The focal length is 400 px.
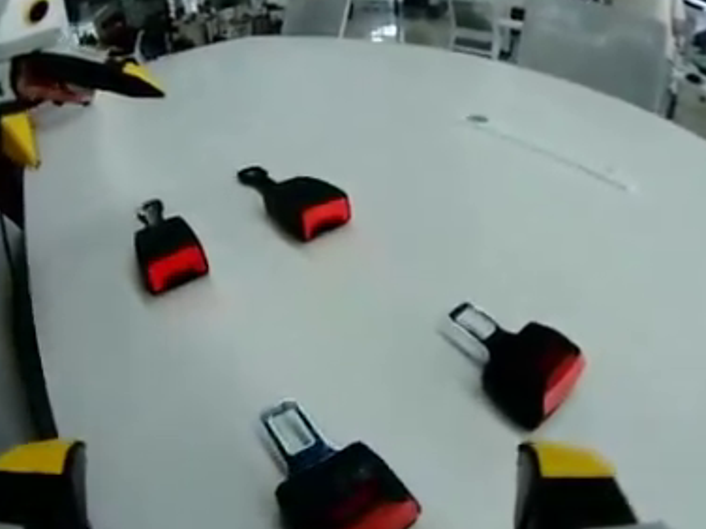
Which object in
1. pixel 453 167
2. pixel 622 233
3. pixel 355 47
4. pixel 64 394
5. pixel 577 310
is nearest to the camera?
pixel 64 394

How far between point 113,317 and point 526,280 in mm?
308

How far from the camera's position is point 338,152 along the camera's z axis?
458 millimetres

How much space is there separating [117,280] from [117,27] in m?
5.568

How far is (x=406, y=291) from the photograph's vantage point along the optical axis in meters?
0.272

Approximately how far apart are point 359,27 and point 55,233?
19.893ft

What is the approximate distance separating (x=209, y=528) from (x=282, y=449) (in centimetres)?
5.5

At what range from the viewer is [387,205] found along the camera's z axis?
360 millimetres

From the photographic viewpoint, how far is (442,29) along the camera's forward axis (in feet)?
16.252

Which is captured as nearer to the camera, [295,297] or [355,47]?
[295,297]

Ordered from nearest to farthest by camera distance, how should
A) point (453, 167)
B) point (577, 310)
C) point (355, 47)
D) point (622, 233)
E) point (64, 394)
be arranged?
point (64, 394) < point (577, 310) < point (622, 233) < point (453, 167) < point (355, 47)

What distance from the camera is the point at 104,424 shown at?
0.593ft

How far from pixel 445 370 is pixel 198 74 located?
108.9 centimetres

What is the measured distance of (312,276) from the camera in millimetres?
284

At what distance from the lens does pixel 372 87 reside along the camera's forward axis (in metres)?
0.714

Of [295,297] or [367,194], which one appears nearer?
[295,297]

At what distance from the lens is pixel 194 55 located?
134.2cm

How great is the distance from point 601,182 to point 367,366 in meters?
0.400

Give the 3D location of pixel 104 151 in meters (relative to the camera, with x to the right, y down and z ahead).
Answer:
(-0.397, -0.191, 0.534)

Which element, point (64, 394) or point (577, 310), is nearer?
point (64, 394)

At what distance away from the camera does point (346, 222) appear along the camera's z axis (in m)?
0.327

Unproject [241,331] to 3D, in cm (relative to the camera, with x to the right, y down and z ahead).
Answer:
(-7.0, 4.3, 24.2)

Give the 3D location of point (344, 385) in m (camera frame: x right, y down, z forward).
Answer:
(-0.003, 0.067, 0.213)
